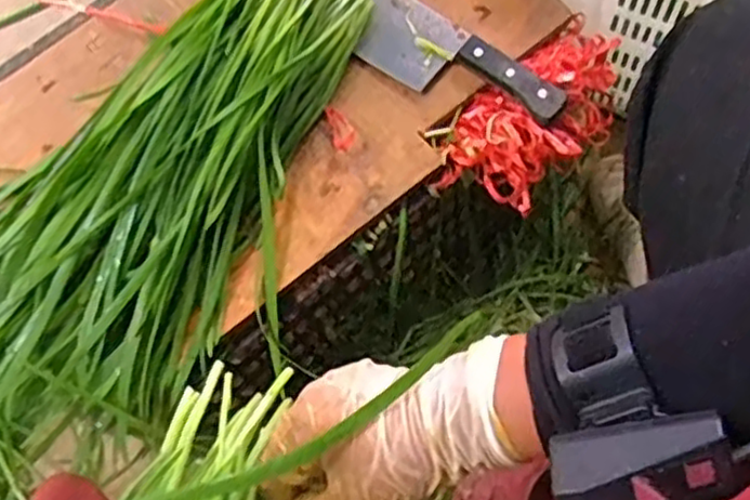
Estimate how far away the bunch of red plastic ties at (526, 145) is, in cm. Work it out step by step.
Endpoints: (441, 190), (599, 35)
True size ≈ 18.4 cm
Apparent size = √((599 − 441)² + (190 − 35)²) = 221 px
Focal length ≈ 760 px
Depth = focal length × true size / apparent size = 760 × 18.4 / 221 = 63.3 cm
